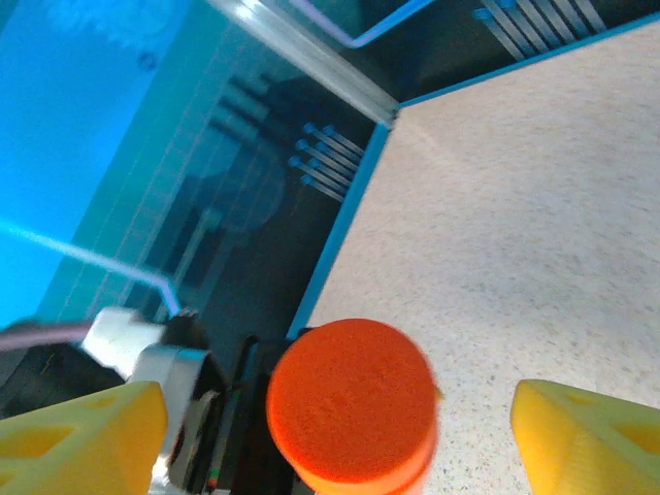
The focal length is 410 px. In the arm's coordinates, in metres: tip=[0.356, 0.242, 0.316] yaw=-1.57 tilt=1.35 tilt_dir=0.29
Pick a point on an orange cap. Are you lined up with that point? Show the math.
Orange cap: pixel (351, 413)
Spot straight below the gripper: (431, 430)
Offset right in the image ≈ -0.015 m
Offset up in the image ≈ 0.006 m
Image right, in the arm's axes = (cos(yaw), sin(yaw)) = (cos(-1.57), sin(-1.57)) = (0.001, -1.000)
Image up, in the arm's axes = (-sin(yaw), cos(yaw)) = (1.000, 0.001)
Move = offset right · image right + offset up · image up = -0.015 · (0.001, -1.000) + 0.006 · (1.000, 0.001) = (0.006, 0.015) m
New position = tip + move = (0.356, 0.242) + (0.006, 0.015) = (0.362, 0.257) m
Length of the move = √(0.006² + 0.015²) = 0.016 m
Lined up (within 0.02 m)? 0.016 < 0.02, so yes
